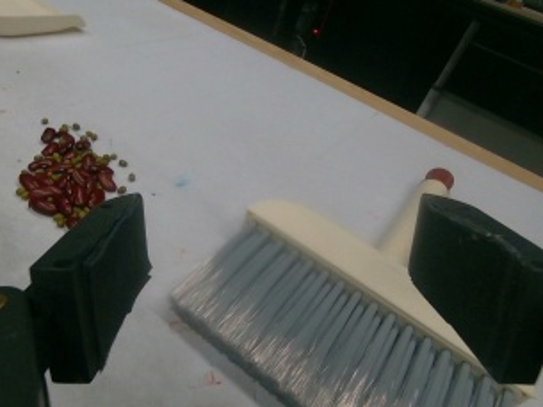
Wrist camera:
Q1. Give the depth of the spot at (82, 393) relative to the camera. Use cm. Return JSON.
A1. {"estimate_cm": 14.6}

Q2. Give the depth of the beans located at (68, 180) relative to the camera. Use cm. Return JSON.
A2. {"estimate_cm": 22.1}

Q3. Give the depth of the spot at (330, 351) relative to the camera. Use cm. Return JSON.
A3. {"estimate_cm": 19.0}

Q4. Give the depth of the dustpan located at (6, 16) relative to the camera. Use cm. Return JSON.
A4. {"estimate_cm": 32.8}

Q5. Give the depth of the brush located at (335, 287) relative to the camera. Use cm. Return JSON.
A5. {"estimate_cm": 22.1}

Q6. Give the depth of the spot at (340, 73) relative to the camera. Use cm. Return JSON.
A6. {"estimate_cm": 191.1}

